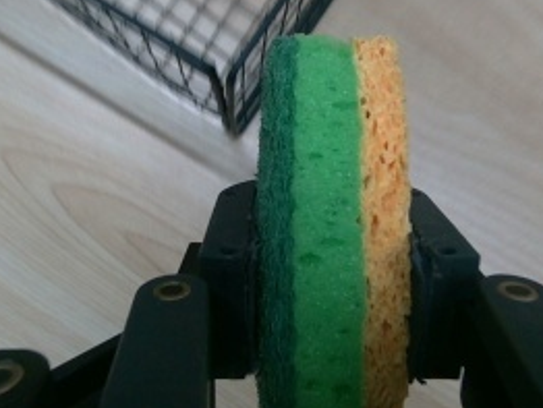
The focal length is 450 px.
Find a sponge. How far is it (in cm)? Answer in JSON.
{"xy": [332, 164], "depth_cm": 7.5}
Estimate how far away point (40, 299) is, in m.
0.190
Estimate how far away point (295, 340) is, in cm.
7.2
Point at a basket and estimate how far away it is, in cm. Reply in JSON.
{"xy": [189, 3], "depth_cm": 20.9}
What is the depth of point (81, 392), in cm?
6.6
